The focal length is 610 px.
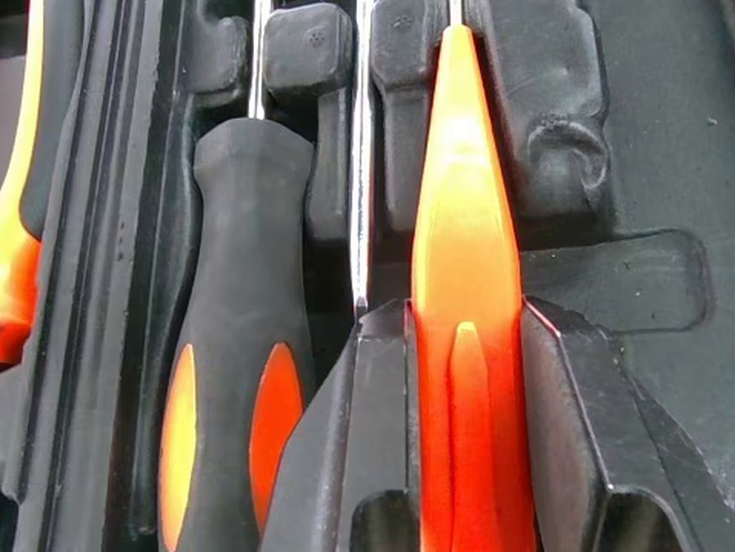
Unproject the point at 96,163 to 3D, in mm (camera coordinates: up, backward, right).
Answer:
(22, -123, -53)

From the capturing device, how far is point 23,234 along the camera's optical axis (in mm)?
127

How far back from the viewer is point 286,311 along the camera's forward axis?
0.11 metres

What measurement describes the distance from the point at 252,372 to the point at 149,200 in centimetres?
4.0

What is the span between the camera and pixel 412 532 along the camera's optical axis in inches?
2.39

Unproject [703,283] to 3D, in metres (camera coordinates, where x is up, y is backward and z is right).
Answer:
(-0.001, -0.106, 0.061)

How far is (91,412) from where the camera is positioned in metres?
0.11

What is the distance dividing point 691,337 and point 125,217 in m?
0.11

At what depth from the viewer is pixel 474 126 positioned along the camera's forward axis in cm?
10.3

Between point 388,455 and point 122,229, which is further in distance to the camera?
point 122,229

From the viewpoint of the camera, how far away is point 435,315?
0.297 ft

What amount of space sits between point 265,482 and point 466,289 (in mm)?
45

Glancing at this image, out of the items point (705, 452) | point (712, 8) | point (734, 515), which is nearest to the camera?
point (734, 515)

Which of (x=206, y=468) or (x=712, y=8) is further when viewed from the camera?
(x=712, y=8)

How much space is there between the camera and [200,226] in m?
0.12

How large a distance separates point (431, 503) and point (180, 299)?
0.06 m

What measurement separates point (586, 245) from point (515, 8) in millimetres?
47

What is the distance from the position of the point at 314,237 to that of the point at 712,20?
0.09 meters

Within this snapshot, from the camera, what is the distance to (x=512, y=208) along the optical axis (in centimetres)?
10.7

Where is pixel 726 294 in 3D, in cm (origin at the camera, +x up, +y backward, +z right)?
(-0.3, -10.4, 6.5)

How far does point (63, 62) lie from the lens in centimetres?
13.3

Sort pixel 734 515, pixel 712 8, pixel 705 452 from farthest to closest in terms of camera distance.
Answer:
pixel 712 8
pixel 705 452
pixel 734 515
